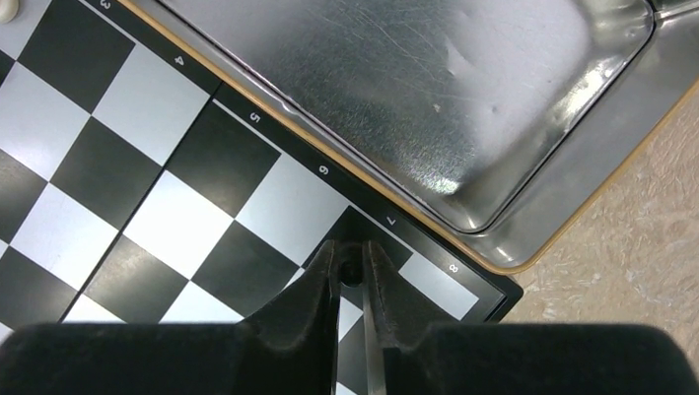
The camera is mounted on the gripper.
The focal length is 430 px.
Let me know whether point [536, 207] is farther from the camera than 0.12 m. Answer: yes
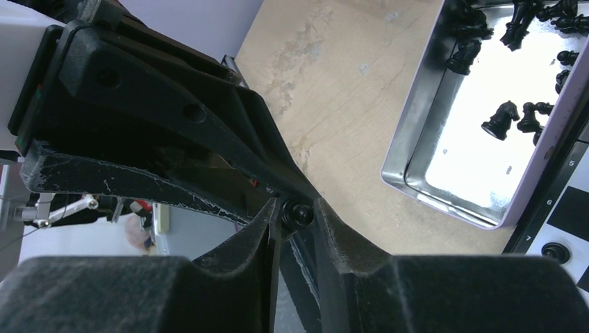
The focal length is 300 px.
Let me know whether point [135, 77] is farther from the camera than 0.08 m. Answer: yes
